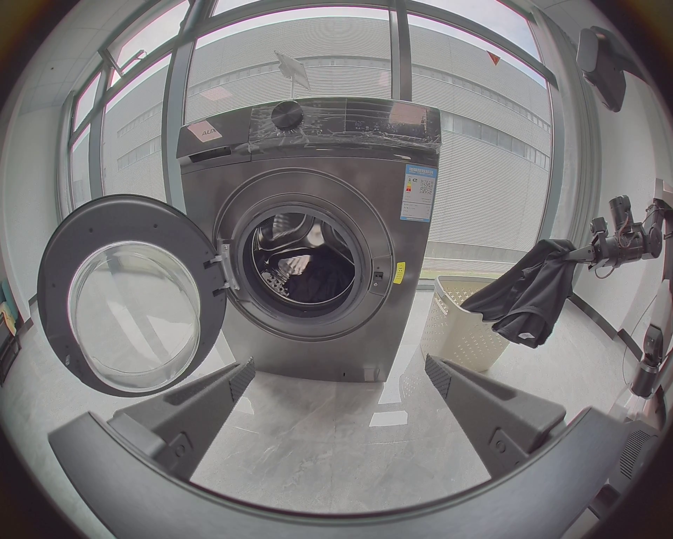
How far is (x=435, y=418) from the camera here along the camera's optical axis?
1.534ft

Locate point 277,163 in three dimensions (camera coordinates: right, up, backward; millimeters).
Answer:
(-116, 208, -318)

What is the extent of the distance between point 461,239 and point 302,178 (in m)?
1.277

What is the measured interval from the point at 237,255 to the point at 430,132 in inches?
19.71

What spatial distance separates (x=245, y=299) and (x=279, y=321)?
0.382ft

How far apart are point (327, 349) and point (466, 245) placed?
1.256 meters

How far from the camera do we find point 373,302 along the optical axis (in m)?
0.450

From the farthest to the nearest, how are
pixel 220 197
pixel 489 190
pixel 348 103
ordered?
pixel 489 190, pixel 220 197, pixel 348 103

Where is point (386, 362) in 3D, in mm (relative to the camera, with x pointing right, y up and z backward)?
(166, -307, -548)

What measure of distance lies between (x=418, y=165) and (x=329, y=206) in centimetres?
19.4

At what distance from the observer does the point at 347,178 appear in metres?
0.324

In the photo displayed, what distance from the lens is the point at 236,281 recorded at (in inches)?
17.97

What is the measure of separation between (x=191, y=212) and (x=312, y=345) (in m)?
0.503

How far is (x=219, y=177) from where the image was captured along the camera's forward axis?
333 mm

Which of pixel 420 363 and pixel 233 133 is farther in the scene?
pixel 420 363

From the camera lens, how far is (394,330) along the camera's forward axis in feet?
1.580

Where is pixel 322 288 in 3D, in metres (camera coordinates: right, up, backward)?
(-0.044, -0.065, -0.591)

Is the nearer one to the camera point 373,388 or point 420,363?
point 373,388

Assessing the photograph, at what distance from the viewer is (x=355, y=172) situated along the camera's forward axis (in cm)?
31.8

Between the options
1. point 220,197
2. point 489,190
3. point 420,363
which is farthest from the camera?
point 489,190

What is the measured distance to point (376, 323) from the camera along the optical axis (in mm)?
474

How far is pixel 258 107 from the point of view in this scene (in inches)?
10.63

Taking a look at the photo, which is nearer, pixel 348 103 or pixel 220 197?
pixel 348 103
